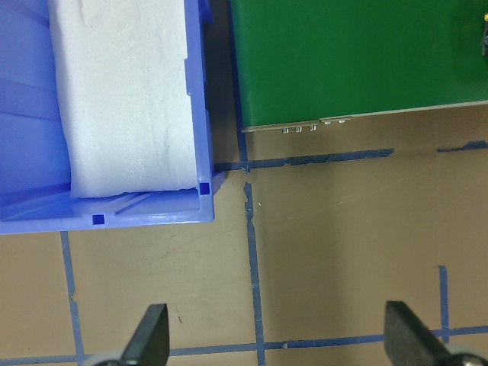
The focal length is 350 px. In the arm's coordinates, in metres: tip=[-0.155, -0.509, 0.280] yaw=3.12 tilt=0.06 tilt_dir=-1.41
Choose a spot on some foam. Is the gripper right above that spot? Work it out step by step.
Foam: pixel (120, 49)
Going straight down, the gripper lands at: (260, 217)
Gap right in the picture: about -0.153 m
Gap up in the picture: about 0.200 m
Picture right, in the arm's axes = (cos(yaw), sin(yaw)) = (cos(3.12), sin(3.12)) = (-1.000, 0.022)
Picture up, in the arm's axes = (-sin(yaw), cos(yaw)) = (-0.022, -1.000)
Move = gap right * picture right + gap up * picture up = -0.153 * (-1.000, 0.022) + 0.200 * (-0.022, -1.000) = (0.149, -0.203) m
Target = tip + move = (-0.155, -0.509) + (0.149, -0.203) = (-0.006, -0.712) m
Distance to move = sqrt(0.149^2 + (-0.203)^2) = 0.252 m
Lined up (within 0.02 m)? 0.252 >= 0.02, so no
